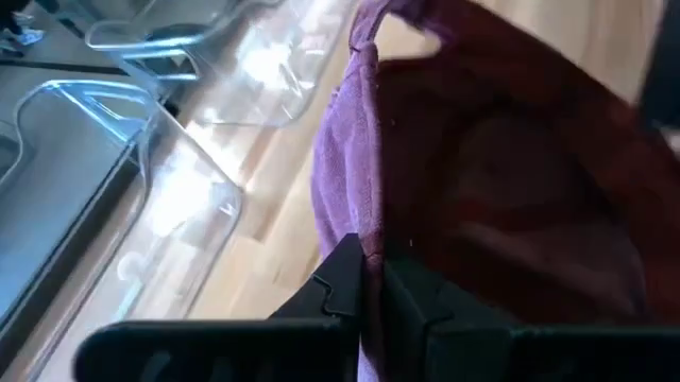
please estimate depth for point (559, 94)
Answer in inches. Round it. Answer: Maybe 7 inches.
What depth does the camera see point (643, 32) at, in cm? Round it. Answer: It's 22 centimetres away.
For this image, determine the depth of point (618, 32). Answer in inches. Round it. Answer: Somewhere near 9 inches.
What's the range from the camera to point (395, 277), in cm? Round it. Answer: Maybe 8 centimetres.
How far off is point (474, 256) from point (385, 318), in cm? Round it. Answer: I'd say 10 centimetres.
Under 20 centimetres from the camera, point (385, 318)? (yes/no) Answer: Yes
